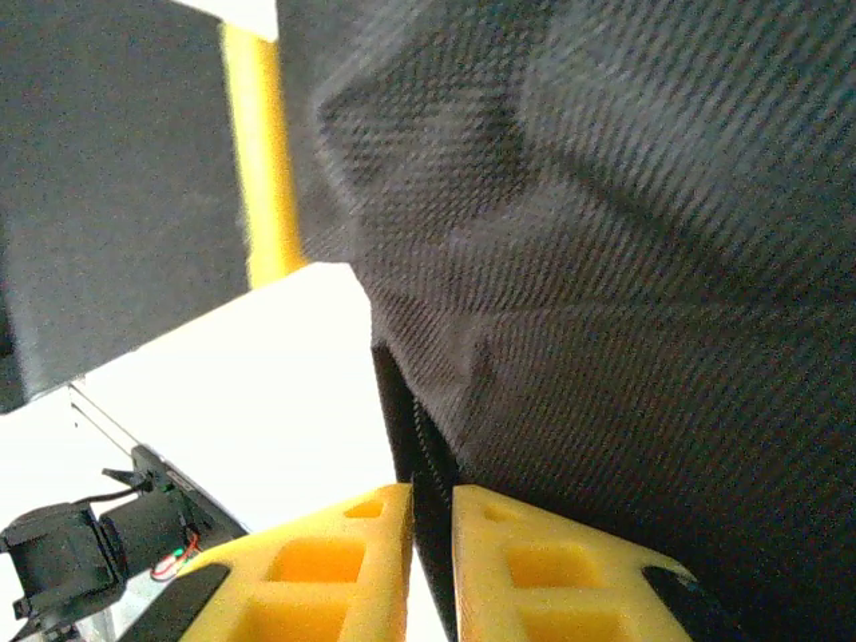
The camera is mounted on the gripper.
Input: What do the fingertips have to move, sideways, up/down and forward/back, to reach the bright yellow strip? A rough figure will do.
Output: left 23 mm, up 60 mm and forward 2 mm
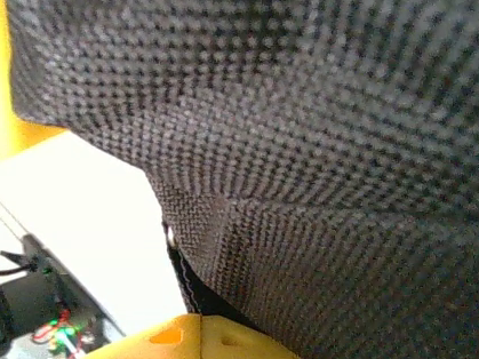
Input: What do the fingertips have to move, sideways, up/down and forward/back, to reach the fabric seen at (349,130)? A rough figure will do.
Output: right 14 mm, up 56 mm and back 27 mm
